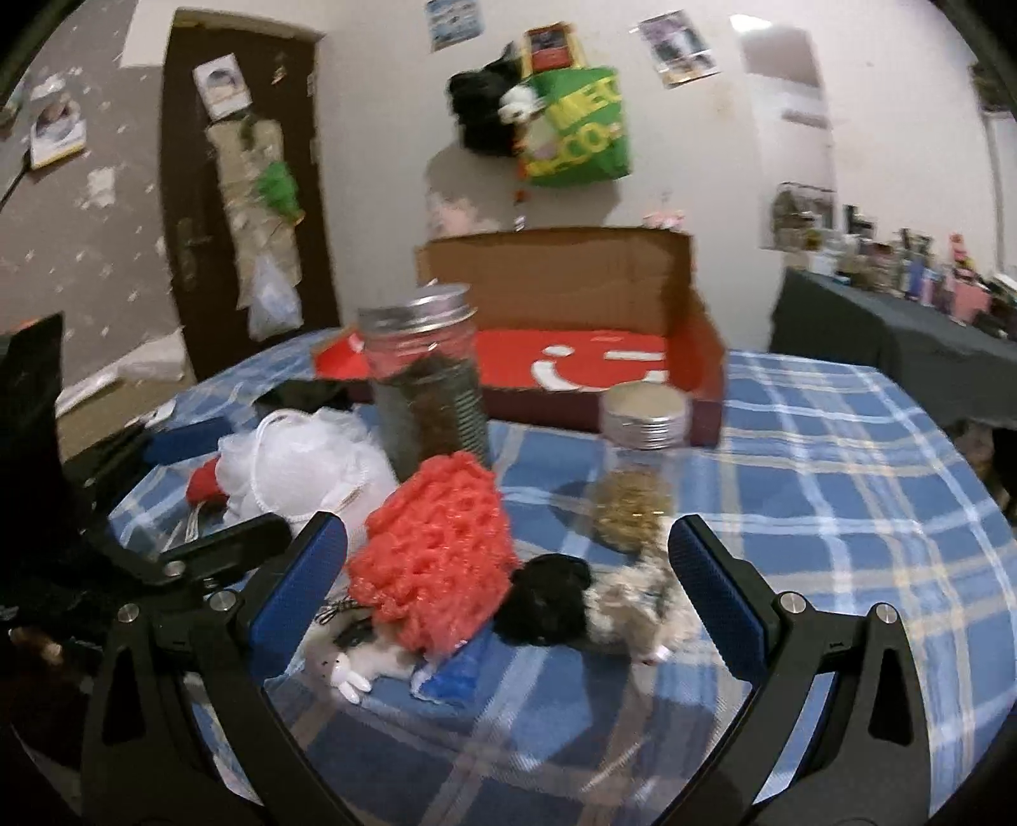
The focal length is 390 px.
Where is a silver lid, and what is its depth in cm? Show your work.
Location: (436, 305)
Endpoints: (360, 328), (465, 297)
Apparent size = √((465 − 360)² + (328 − 297)²) = 109 px
True size ≈ 5.0 cm
Depth = focal length × true size / apparent size = 390 × 5.0 / 109 = 17.9 cm
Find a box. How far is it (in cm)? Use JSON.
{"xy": [595, 279], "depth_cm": 47.4}
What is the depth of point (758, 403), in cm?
30.4
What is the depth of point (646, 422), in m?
0.155
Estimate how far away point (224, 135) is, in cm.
89.7
